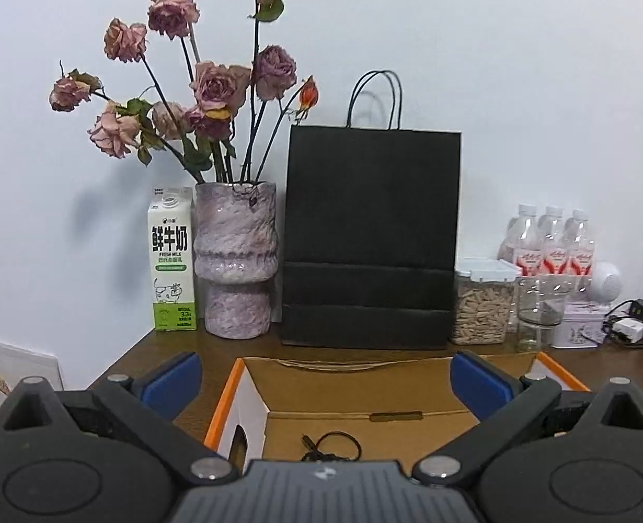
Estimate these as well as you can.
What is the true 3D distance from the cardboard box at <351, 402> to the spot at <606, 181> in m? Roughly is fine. 0.66
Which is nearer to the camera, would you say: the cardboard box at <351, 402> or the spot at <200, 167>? cardboard box at <351, 402>
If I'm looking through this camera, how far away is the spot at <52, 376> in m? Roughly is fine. 0.77
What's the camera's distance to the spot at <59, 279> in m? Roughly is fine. 0.72
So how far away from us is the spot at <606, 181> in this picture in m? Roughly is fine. 0.62
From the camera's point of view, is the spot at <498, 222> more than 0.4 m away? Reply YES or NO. YES
